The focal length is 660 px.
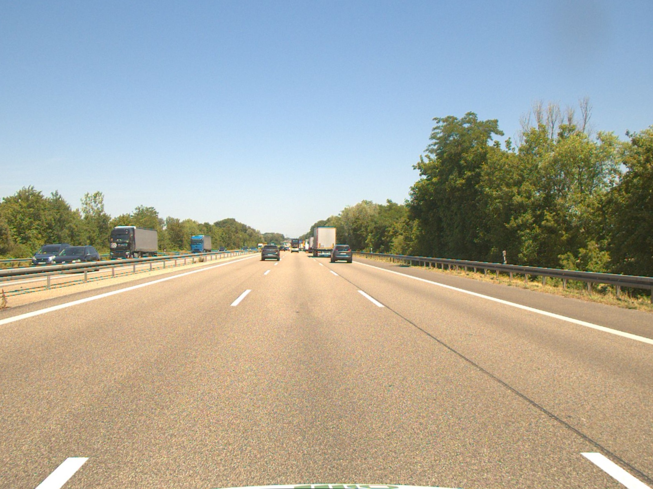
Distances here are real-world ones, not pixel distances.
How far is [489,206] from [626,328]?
3288 cm

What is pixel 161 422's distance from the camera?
5.74 metres

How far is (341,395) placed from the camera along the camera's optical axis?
6.80 meters

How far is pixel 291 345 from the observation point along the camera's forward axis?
32.9 feet

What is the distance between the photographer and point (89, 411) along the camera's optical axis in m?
5.98

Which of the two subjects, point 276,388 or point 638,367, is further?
point 638,367

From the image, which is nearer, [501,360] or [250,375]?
[250,375]

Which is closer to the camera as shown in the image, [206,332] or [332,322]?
[206,332]

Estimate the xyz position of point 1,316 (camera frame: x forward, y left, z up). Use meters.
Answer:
(13.42, 6.70, -1.40)

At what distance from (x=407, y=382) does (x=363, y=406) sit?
51.4 inches

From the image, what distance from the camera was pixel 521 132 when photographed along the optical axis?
147ft

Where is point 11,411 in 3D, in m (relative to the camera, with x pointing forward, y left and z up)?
(5.92, 2.86, -1.44)

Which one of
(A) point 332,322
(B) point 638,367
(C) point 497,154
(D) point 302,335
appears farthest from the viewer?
(C) point 497,154

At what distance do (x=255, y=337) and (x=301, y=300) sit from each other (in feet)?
24.6

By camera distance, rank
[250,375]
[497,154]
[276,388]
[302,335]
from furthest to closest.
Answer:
1. [497,154]
2. [302,335]
3. [250,375]
4. [276,388]

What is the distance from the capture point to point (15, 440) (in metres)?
5.05

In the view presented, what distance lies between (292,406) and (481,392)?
6.88ft

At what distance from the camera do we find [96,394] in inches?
261

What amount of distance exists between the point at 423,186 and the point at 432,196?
4100 millimetres

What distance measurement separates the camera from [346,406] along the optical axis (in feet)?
20.5

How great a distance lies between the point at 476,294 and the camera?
21436 mm

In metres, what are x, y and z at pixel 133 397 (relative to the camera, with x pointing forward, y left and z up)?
(6.56, 1.93, -1.46)

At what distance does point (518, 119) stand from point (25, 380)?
157 feet
